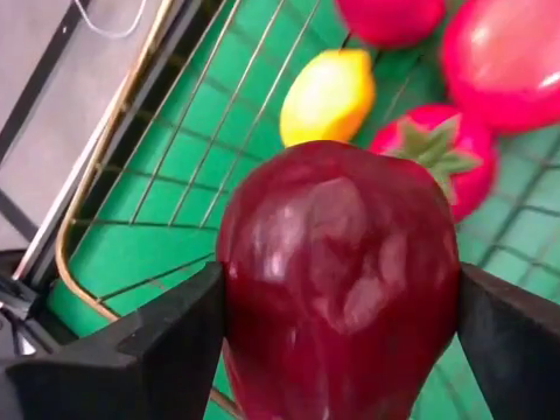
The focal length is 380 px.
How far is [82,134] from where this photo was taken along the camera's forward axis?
4.649 feet

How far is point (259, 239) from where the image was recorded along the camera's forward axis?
9.1 centimetres

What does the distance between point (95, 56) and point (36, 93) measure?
302mm

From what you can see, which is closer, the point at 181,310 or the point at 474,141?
the point at 181,310

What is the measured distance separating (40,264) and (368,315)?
0.336 m

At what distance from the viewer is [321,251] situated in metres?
0.084

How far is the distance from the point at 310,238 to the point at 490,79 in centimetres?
14.9

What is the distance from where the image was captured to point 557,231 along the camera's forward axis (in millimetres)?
217

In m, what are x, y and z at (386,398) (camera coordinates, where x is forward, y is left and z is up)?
(0.087, -0.025, -0.044)

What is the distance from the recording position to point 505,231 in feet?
0.740

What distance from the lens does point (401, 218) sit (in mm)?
88

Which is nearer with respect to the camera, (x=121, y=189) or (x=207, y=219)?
(x=207, y=219)

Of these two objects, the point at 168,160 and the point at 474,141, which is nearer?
the point at 474,141

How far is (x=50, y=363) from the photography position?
4.4 cm

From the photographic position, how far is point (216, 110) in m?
0.289

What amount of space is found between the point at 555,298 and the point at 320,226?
0.214 m

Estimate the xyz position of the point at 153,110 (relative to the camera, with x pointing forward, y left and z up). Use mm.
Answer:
(302, 98, 78)

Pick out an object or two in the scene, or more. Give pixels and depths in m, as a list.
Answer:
- lemon (328, 96): 0.214 m
- dark-red apple (336, 274): 0.083 m
